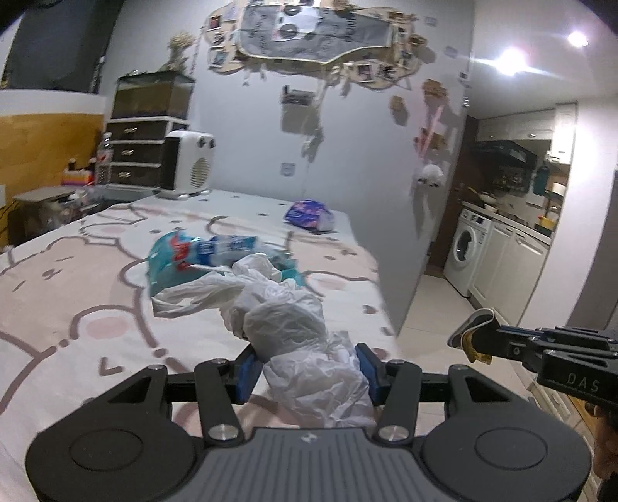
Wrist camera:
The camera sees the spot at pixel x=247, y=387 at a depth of 104 mm.
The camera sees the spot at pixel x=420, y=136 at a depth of 999 mm.
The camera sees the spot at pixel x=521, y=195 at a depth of 2355 mm.
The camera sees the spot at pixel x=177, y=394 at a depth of 89 mm.
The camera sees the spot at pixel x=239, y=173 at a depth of 1133 mm.
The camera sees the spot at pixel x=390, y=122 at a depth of 997 mm.
